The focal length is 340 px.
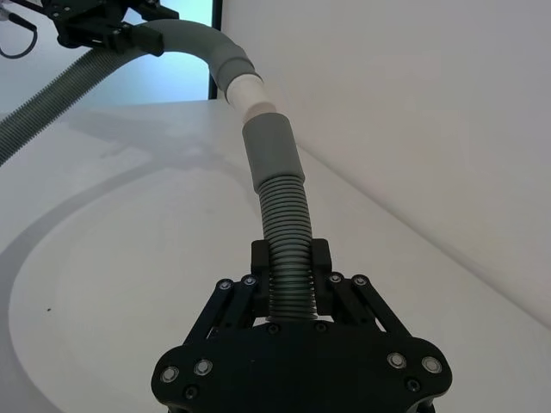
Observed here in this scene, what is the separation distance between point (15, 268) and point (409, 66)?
0.456m

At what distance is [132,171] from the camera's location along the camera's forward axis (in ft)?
1.552

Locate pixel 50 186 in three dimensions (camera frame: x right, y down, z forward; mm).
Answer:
(-292, -26, 432)

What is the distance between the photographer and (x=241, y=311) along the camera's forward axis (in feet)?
0.443

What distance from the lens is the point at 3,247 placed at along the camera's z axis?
344 millimetres

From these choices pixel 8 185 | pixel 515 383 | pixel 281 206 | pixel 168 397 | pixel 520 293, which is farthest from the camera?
pixel 8 185

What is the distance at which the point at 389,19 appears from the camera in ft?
1.237

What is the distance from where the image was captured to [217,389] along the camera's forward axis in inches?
3.86

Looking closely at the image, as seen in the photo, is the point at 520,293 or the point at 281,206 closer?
the point at 281,206

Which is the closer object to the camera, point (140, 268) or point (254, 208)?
point (140, 268)

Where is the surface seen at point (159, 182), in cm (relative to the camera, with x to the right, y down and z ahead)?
(-15.9, -3.2, 45.8)

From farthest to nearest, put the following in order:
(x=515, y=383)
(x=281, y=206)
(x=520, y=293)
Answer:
(x=520, y=293), (x=515, y=383), (x=281, y=206)

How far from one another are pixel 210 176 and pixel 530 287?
39.3 cm

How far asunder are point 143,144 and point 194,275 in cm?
29.0

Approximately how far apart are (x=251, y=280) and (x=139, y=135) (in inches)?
19.29

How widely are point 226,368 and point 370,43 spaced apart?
1.350 ft

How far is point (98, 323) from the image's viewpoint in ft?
0.931

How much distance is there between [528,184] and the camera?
30.3 cm

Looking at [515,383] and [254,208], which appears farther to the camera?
[254,208]

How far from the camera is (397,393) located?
9.4 centimetres

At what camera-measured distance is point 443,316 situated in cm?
31.7

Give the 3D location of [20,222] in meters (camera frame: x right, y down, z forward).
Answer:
(-0.288, 0.018, 0.375)

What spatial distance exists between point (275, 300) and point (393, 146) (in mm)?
330
